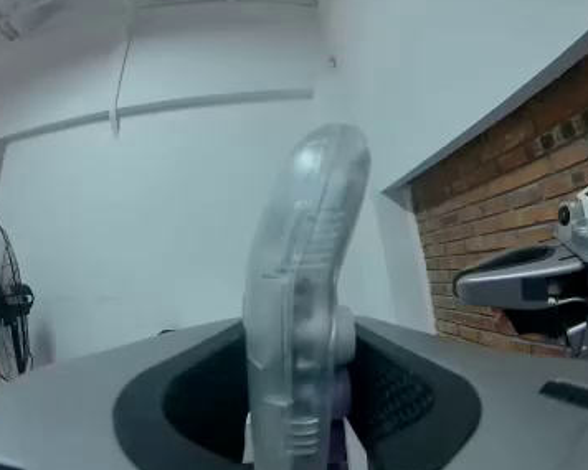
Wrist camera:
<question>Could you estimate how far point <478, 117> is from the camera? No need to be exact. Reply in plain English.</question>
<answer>Point <478, 117> lies at roughly 0.6 metres from the camera.</answer>
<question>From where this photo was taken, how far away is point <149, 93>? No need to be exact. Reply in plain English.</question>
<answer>Point <149, 93> has a depth from the camera of 1.3 metres.</answer>
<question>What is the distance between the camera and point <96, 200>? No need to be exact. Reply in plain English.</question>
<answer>Along the camera's viewing axis, point <96, 200> is 1.2 metres out.</answer>
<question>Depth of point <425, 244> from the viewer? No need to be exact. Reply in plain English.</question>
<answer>The camera is separated from point <425, 244> by 1.2 metres.</answer>
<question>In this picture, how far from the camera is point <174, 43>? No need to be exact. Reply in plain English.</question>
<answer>The camera sees point <174, 43> at a depth of 1.3 metres.</answer>
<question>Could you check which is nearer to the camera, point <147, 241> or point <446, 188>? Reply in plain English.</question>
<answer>In this photo, of point <147, 241> and point <446, 188>, the one closer to the camera is point <446, 188>.</answer>
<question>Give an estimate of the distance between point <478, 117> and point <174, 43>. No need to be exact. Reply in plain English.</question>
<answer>The distance from point <478, 117> to point <174, 43> is 1.8 metres.</answer>
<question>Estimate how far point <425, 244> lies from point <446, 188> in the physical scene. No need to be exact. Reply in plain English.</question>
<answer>Measured in 3D, the distance from point <446, 188> to point <425, 244> is 0.3 metres.</answer>
